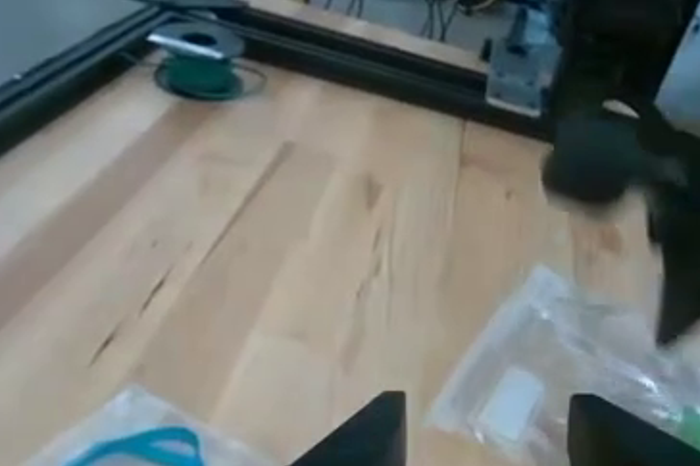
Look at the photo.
Measure how far the white label @ (514, 401) is from the gripper's fingertips. Answer in mm. Answer in a sentence.
The white label @ (514, 401) lies roughly 212 mm from the fingertips.
